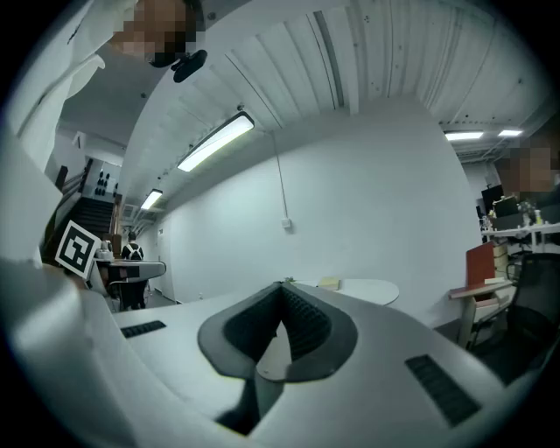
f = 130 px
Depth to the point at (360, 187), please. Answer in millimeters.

1112

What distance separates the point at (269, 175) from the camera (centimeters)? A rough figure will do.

159

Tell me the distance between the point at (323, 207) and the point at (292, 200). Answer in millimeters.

341

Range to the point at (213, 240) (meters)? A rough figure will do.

1.96

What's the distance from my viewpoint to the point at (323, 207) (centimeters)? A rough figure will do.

125

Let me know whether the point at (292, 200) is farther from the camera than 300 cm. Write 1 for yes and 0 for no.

0

